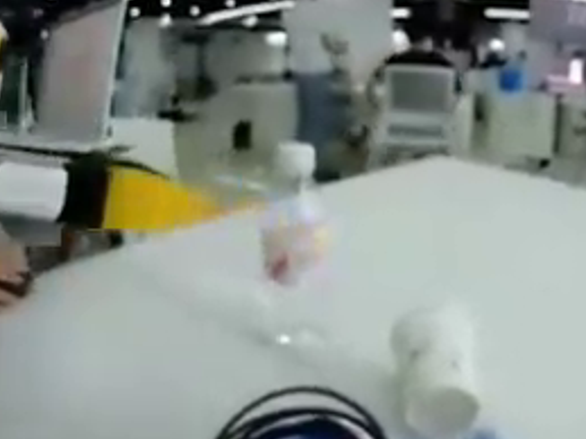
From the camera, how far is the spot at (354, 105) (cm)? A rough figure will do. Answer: In this image, the depth of the spot at (354, 105) is roughly 378 cm.
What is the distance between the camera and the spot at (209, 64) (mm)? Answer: The z-distance from the camera to the spot at (209, 64) is 5466 mm.
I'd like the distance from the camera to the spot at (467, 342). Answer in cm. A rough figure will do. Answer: The spot at (467, 342) has a depth from the camera of 33 cm.
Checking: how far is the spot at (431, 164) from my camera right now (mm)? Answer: In this image, the depth of the spot at (431, 164) is roughly 1184 mm.
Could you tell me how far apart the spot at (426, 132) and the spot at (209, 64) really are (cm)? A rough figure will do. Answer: The distance of the spot at (426, 132) from the spot at (209, 64) is about 337 cm.
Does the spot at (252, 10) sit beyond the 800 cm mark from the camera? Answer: No.
